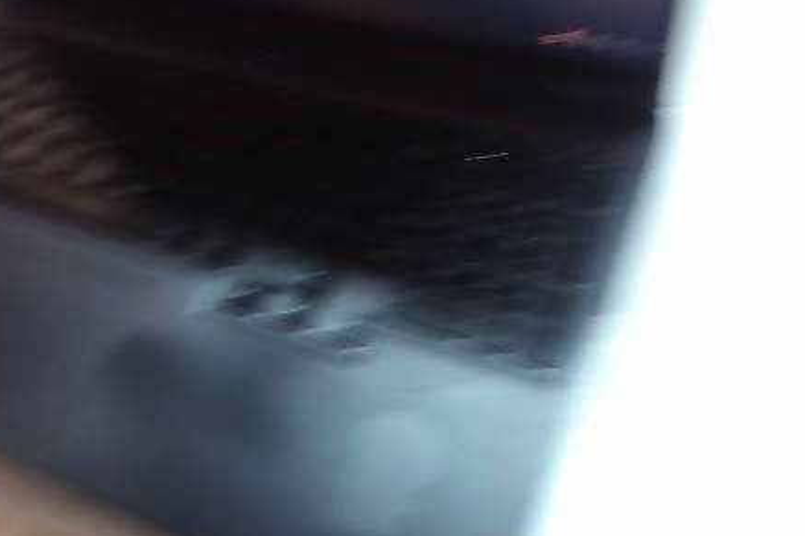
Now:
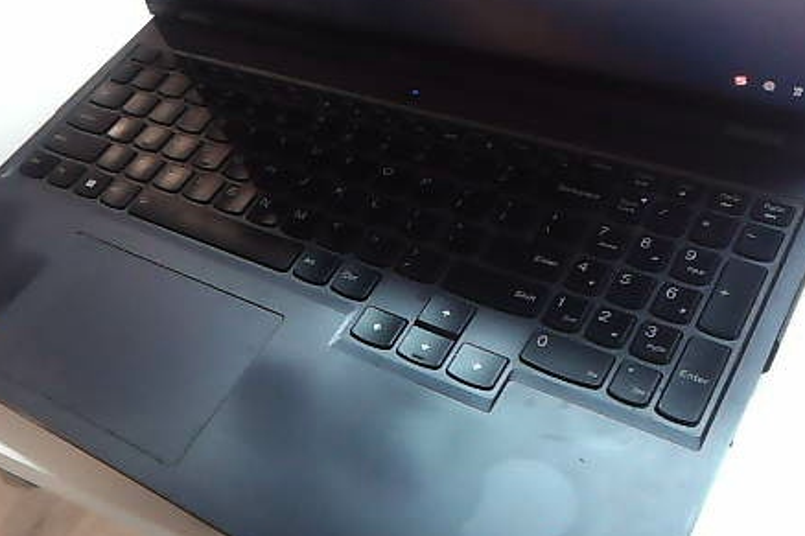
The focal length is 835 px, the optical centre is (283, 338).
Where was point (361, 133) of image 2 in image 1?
[216, 102]
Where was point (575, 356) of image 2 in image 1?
[430, 310]
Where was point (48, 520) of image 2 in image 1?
out of view
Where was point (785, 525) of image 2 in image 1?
[630, 451]
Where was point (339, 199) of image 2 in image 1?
[198, 171]
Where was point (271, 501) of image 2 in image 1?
[149, 481]
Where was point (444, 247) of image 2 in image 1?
[304, 212]
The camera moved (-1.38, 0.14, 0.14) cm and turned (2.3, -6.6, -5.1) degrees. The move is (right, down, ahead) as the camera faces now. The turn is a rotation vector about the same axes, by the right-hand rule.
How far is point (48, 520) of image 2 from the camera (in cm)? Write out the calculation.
Same point in image 1: out of view, so can't triangulate
Depth by eye ≈ 122.4 cm
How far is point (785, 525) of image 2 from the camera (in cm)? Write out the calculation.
Same point in image 1: (630, 451)
Lens distortion: small
Without the rotation = (630, 451) rotated by (-2.3, 6.6, 5.1) degrees = (738, 530)
Parallax in x = 738 − 785 = -47 px
Pixels from centre = 738 − 283 = 455 px
Depth = (focal length × move right − pixels from centre × move ahead) / parallax = (835 × (-1.38) − 455 × 0.14) / (-47) = (-1152.3 − 63.7) / (-47) = -1216 / (-47) = 25.9 cm
